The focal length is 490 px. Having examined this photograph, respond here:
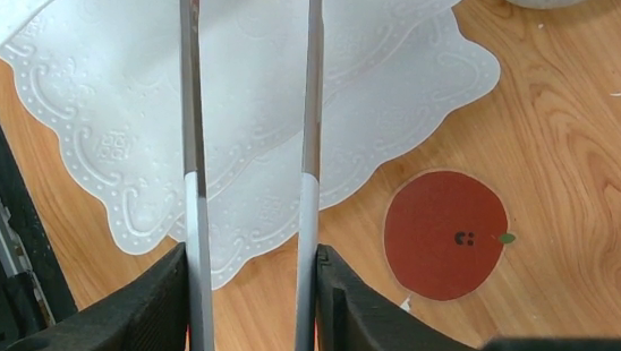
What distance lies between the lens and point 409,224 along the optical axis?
33.4 centimetres

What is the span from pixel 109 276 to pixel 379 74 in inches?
9.97

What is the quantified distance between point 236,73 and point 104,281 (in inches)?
9.10

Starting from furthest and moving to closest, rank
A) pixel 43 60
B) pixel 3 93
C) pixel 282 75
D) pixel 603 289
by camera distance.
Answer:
pixel 3 93 → pixel 603 289 → pixel 43 60 → pixel 282 75

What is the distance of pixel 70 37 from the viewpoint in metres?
0.243

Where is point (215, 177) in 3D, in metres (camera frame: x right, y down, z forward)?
(-0.043, 0.001, 0.216)

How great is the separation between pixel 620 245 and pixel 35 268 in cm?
43.0

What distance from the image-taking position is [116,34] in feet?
0.796

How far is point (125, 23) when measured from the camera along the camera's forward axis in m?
0.242

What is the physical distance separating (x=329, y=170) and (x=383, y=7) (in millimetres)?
142

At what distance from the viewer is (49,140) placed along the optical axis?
391 millimetres

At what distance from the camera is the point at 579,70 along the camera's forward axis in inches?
12.90

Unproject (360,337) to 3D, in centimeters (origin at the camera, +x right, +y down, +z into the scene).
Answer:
(0.8, 2.6, 7.8)

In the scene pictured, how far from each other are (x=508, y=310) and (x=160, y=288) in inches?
10.85

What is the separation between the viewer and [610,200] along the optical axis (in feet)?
1.035

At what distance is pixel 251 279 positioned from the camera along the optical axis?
1.143 ft

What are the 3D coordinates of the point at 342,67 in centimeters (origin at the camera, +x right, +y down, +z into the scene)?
(1.3, -4.6, 21.0)

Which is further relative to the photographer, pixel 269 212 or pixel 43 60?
pixel 269 212

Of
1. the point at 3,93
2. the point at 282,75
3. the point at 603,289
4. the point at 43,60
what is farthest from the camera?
the point at 3,93

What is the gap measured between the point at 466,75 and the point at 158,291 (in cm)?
27.0

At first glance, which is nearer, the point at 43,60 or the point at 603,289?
the point at 43,60

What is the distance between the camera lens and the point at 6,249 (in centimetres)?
38.9
